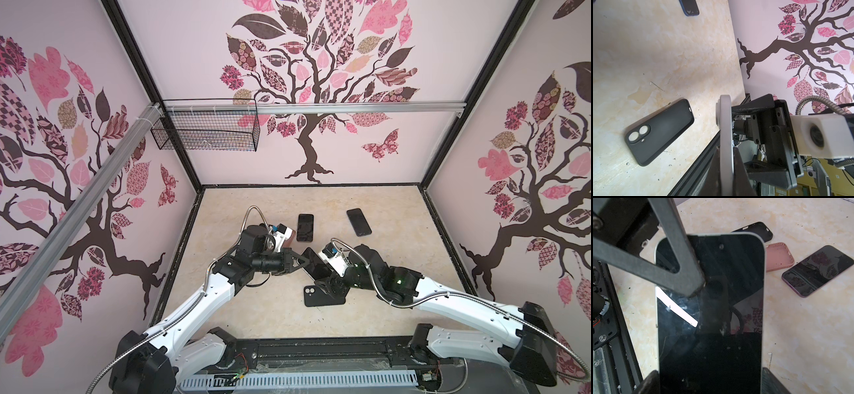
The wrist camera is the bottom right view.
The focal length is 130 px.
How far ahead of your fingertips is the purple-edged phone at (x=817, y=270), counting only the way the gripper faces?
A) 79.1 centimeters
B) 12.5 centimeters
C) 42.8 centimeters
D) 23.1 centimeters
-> D
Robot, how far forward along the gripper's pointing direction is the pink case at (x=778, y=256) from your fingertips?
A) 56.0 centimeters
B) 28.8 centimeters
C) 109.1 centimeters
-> B
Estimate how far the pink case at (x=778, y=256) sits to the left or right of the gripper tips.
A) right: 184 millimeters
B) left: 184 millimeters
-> A
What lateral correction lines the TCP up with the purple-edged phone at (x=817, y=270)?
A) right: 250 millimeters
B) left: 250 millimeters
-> A
